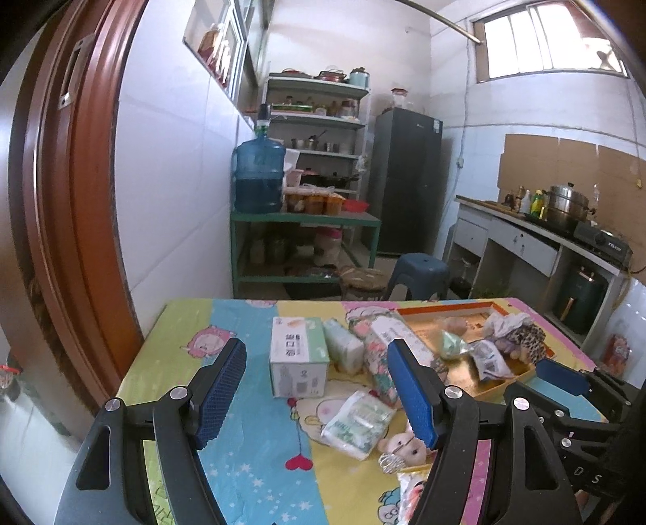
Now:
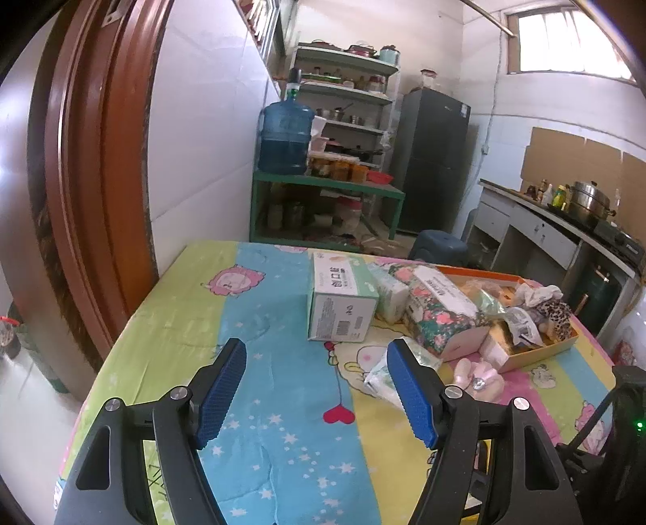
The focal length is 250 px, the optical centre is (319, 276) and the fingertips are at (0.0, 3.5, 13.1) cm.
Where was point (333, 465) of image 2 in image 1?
[294, 504]
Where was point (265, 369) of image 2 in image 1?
[236, 427]
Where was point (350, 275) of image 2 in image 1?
[304, 342]
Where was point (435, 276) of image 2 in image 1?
[392, 327]
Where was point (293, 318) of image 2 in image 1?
[261, 377]
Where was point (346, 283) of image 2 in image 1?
[299, 351]
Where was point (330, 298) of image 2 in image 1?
[285, 366]
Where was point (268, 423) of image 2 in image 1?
[240, 470]
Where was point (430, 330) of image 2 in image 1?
[384, 383]
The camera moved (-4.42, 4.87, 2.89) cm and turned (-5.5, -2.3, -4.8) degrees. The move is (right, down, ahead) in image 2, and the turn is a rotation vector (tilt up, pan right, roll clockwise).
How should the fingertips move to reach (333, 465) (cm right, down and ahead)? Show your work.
In image 1: (294, 504)
Lens distortion: too large to triangulate
Depth ≈ 15.0 cm
Right of the camera ≈ 1.1 cm
Down from the camera ≈ 14.5 cm
Offset = (right, down, depth) − fingertips = (1.1, 14.5, 15.0) − (0.0, 3.5, 13.1) = (1.1, 11.0, 1.9) cm
Between the fingers? no
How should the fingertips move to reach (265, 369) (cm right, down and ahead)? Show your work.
In image 1: (236, 427)
Lens distortion: too large to triangulate
Depth ≈ 22.4 cm
Right of the camera ≈ -5.2 cm
Down from the camera ≈ 9.0 cm
Offset = (right, down, depth) − fingertips = (-5.2, 9.0, 22.4) − (0.0, 3.5, 13.1) = (-5.2, 5.5, 9.3) cm
Between the fingers? no
